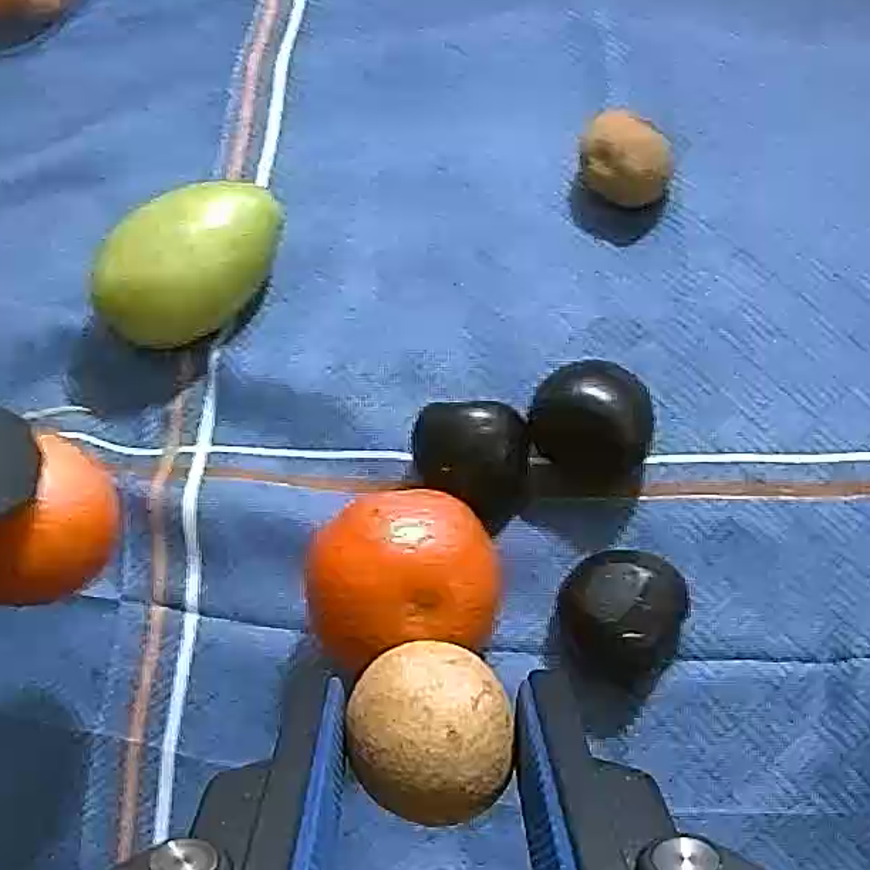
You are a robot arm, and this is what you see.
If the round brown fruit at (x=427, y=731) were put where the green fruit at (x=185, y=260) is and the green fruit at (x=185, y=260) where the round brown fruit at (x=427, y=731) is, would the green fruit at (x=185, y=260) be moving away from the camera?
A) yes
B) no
B) no
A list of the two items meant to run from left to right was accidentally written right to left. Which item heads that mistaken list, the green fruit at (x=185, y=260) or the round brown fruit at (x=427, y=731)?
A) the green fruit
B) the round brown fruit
B) the round brown fruit
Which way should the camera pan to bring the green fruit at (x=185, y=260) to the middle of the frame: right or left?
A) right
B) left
B) left
